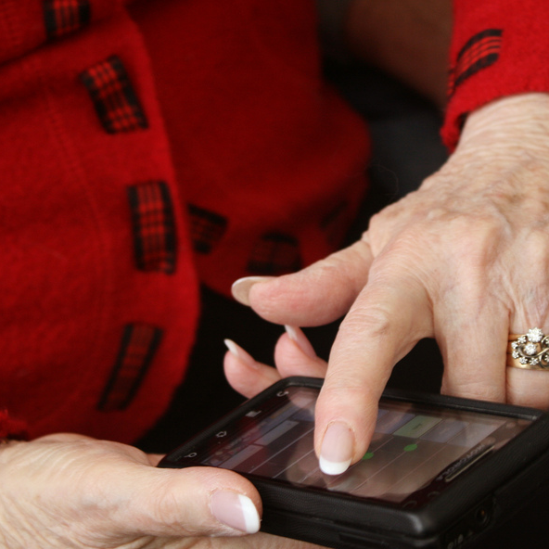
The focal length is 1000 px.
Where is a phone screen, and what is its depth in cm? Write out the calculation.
Location: (387, 458)
Endpoints: (178, 461), (529, 424)
Apparent size = sqrt((529 - 178)^2 + (461 - 424)^2) = 353 px
Physical size ≈ 11.1 cm
Distance from the camera = focal length * physical size / apparent size = 1000 * 11.1 / 353 = 31.4 cm
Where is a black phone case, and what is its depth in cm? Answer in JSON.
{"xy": [410, 517], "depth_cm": 26.5}
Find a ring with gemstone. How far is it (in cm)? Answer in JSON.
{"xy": [536, 351], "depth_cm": 32.9}
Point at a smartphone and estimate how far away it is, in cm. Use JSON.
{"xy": [396, 477], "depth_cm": 29.5}
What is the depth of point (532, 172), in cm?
35.4
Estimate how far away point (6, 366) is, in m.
0.39
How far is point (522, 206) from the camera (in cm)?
34.2
